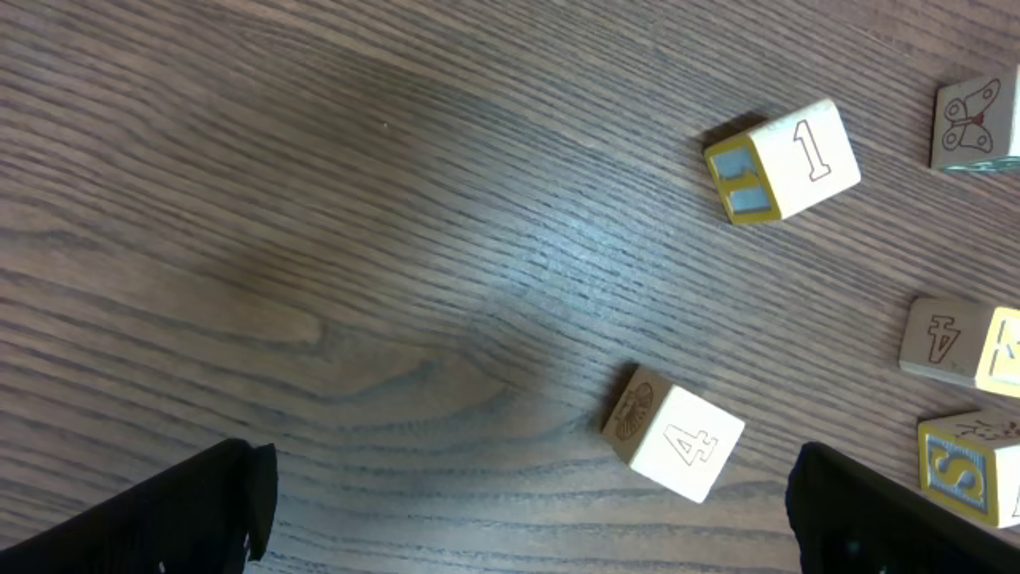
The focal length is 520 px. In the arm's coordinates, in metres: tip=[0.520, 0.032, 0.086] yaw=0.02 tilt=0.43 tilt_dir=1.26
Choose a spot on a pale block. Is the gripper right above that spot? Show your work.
Pale block: pixel (671, 432)
Going straight down, the gripper lands at: (470, 372)
Error right in the image ≈ 0.062 m
Error up in the image ≈ -0.014 m
Image right, in the arm's axes = (cos(yaw), sin(yaw)) = (cos(0.02), sin(0.02)) = (1.000, 0.020)
Image up, in the arm's axes = (-sin(yaw), cos(yaw)) = (-0.020, 1.000)
Move = error right * image right + error up * image up = 0.062 * (1.000, 0.020) + (-0.014) * (-0.020, 1.000) = (0.062, -0.013) m
Target = tip + move = (0.520, 0.032) + (0.062, -0.013) = (0.582, 0.019) m
Length of the move = sqrt(0.062^2 + (-0.013)^2) = 0.063 m
Lined up (within 0.02 m)? 0.063 >= 0.02, so no
